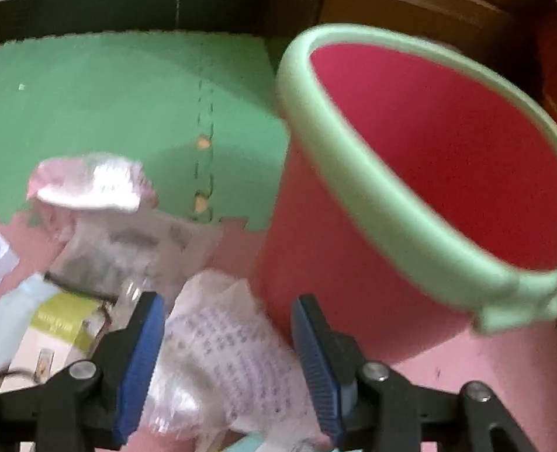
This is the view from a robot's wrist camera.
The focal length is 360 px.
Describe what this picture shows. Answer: Two dark gripper fingers reach toward crumpled wrappers and plastic packaging lying beside a red container with a pale green rim, with a green surface behind them.
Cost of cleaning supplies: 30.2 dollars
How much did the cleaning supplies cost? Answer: The cleaning supplies cost 30.2 dollars.
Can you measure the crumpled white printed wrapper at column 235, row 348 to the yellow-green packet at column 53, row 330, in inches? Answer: 6.5 inches.
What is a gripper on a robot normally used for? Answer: Grasping and moving objects
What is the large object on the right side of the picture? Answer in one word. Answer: Bin
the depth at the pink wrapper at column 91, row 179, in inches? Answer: 10.8 inches.
